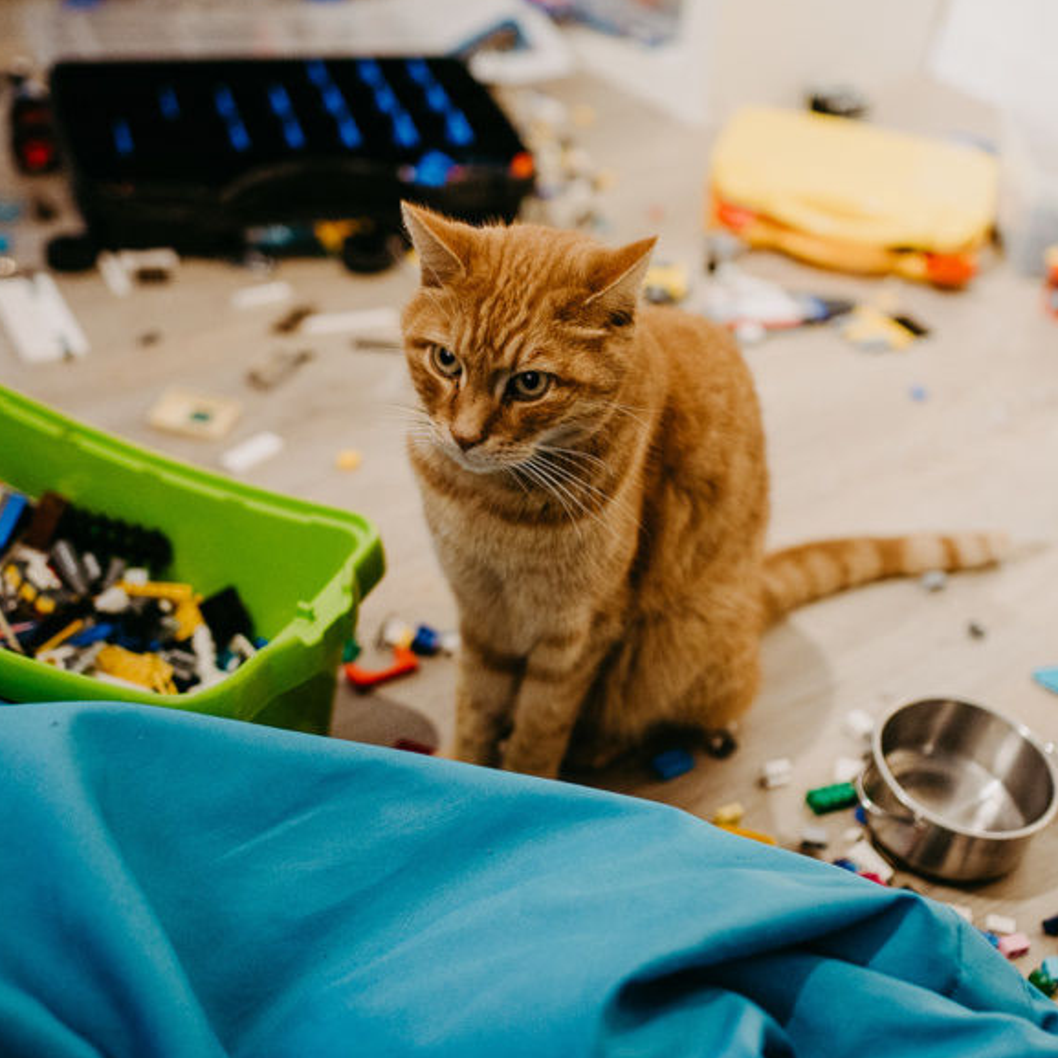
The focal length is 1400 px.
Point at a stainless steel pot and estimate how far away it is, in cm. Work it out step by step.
Position in the image: (958, 789)
Opposite edges: (864, 769), (1053, 811)
Size in the image = sqrt((1053 - 864)**2 + (811 - 769)**2) = 194 px
Real size ~ 11.5 cm
Depth = focal length * real size / size in the image = 1400 * 11.5 / 194 = 83.0 cm
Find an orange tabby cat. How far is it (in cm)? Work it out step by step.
Position in the image: (602, 497)
Opposite edges: (483, 228), (697, 728)
Size in the image = sqrt((697 - 483)**2 + (728 - 228)**2) = 544 px
Real size ~ 28.2 cm
Depth = focal length * real size / size in the image = 1400 * 28.2 / 544 = 72.6 cm
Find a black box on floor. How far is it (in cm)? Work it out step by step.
Position in the image: (281, 147)
Opposite edges: (66, 147), (521, 143)
Size in the image = sqrt((521 - 66)**2 + (147 - 143)**2) = 455 px
Real size ~ 39.6 cm
Depth = focal length * real size / size in the image = 1400 * 39.6 / 455 = 121.8 cm
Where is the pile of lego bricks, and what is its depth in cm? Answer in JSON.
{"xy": [54, 587], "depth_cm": 82.1}
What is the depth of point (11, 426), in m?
0.852
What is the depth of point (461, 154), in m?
1.223
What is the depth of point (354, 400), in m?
1.086
